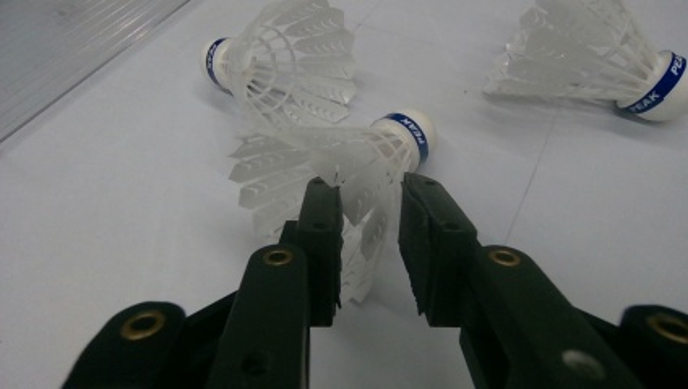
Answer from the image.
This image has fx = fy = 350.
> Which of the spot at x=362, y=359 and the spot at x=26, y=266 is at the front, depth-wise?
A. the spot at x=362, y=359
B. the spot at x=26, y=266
A.
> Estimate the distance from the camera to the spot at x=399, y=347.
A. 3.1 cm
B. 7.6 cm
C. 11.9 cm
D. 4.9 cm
C.
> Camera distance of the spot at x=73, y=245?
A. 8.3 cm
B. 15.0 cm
B.
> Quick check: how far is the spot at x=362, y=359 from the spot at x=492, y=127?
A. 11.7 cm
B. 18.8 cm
A.
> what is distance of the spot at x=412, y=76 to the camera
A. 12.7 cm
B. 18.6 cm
B.
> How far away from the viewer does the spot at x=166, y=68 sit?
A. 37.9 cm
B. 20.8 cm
B.
